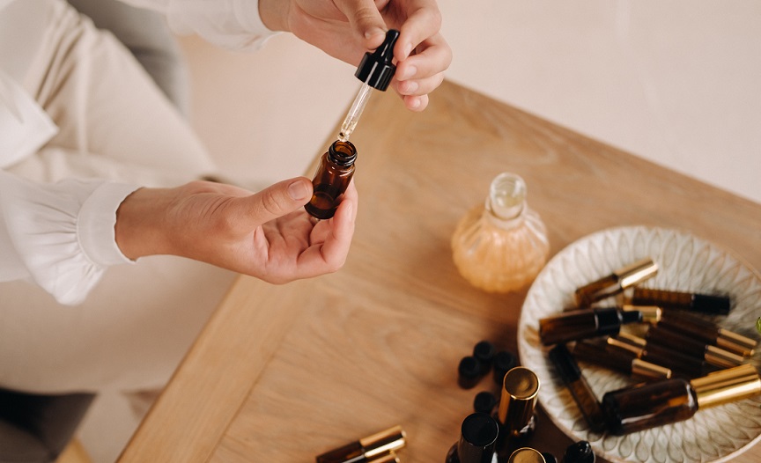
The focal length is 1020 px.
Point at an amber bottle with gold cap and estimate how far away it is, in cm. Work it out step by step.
Pixel: (517, 409)
Opposite edges: (506, 456), (524, 367)
Apparent span = sqrt((524 - 506)^2 + (456 - 367)^2) = 91 px
Physical span: about 5.6 cm
Distance from the camera = focal length * physical span / apparent span = 1020 * 5.6 / 91 = 62.8 cm
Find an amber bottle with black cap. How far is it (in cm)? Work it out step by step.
Pixel: (585, 324)
Opposite edges: (539, 331), (641, 315)
Apparent span = sqrt((641 - 539)^2 + (331 - 315)^2) = 103 px
Physical span: about 7.2 cm
Distance from the camera = focal length * physical span / apparent span = 1020 * 7.2 / 103 = 71.3 cm
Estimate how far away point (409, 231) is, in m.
0.808
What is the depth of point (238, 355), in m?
0.753
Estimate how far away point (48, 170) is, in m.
0.862
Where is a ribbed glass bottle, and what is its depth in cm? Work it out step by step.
Pixel: (501, 238)
Opposite edges: (491, 291), (513, 173)
Apparent span = sqrt((513 - 491)^2 + (291 - 173)^2) = 120 px
Physical span: about 8.8 cm
Distance from the camera = focal length * physical span / apparent span = 1020 * 8.8 / 120 = 74.8 cm
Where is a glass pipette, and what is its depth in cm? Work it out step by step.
Pixel: (371, 79)
Opposite edges: (341, 140), (395, 30)
Apparent span = sqrt((395 - 341)^2 + (140 - 30)^2) = 123 px
Physical span: about 7.8 cm
Distance from the camera = focal length * physical span / apparent span = 1020 * 7.8 / 123 = 64.7 cm
